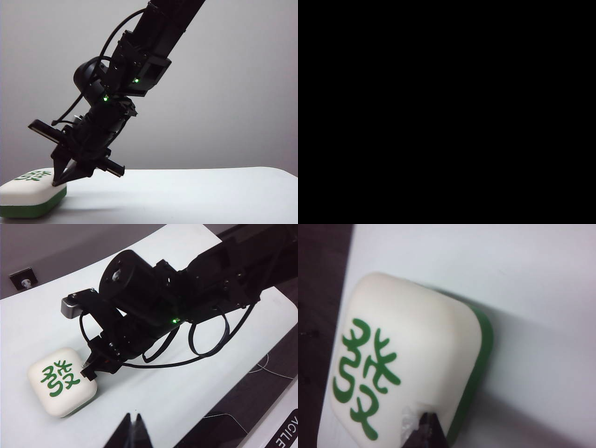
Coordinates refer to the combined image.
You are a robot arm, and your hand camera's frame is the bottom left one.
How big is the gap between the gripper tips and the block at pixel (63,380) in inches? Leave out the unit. 11.2
